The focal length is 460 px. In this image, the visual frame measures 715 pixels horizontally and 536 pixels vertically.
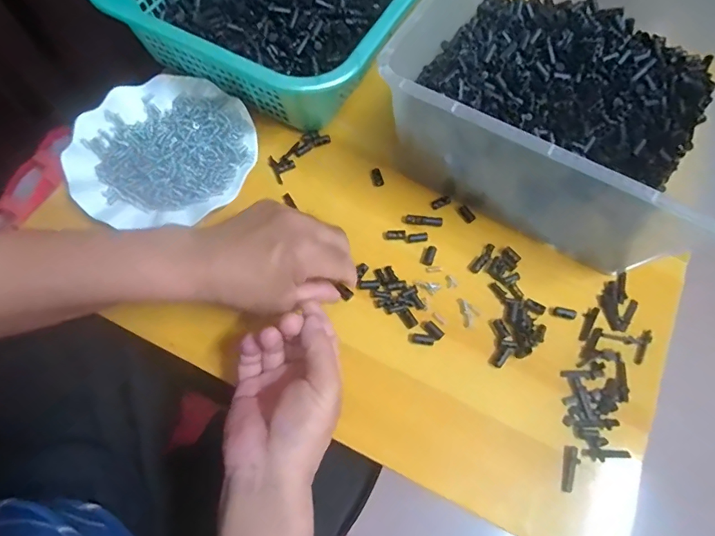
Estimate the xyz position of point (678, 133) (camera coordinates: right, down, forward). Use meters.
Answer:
(0.324, -0.135, 0.467)

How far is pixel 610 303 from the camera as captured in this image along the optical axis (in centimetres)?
43.5

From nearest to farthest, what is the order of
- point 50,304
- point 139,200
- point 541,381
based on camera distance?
1. point 50,304
2. point 541,381
3. point 139,200

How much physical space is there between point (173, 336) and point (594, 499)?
0.374 m

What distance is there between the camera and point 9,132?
0.828 metres

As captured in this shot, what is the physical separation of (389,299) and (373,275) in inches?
1.10

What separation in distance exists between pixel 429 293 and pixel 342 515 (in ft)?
0.750

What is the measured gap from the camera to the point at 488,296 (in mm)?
436

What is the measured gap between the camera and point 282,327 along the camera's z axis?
33.6 cm

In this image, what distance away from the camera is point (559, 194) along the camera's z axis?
467 millimetres

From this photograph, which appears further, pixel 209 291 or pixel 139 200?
pixel 139 200

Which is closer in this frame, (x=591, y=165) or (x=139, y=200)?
(x=591, y=165)

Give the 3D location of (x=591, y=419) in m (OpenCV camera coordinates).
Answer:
(0.198, 0.128, 0.392)

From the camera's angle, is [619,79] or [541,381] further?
[619,79]

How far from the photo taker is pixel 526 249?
453mm

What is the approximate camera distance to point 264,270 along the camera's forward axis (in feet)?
1.100

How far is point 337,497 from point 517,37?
19.64 inches

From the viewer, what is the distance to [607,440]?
38.5 centimetres

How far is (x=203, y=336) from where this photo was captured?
41.3 centimetres

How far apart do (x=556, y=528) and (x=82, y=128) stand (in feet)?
1.854

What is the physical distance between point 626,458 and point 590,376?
0.069m

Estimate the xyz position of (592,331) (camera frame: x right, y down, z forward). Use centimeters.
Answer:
(21.5, 5.8, 42.4)

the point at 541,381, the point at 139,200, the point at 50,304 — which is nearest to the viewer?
the point at 50,304
